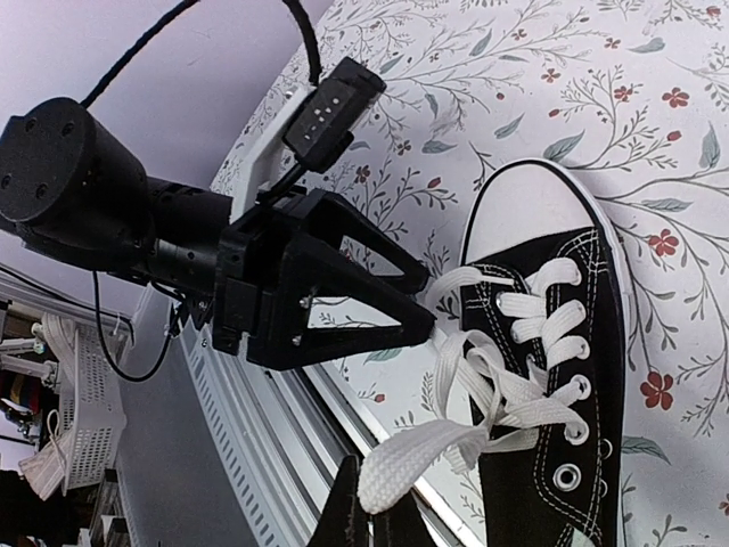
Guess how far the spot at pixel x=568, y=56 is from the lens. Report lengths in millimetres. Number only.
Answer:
225
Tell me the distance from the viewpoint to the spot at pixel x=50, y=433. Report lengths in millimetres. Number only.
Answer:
529
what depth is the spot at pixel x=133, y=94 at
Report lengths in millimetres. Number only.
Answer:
521
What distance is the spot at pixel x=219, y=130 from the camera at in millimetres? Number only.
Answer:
637
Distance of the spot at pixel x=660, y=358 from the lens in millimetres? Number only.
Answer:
144
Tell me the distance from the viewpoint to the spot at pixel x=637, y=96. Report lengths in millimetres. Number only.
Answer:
183
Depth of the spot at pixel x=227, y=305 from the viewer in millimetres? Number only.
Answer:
166
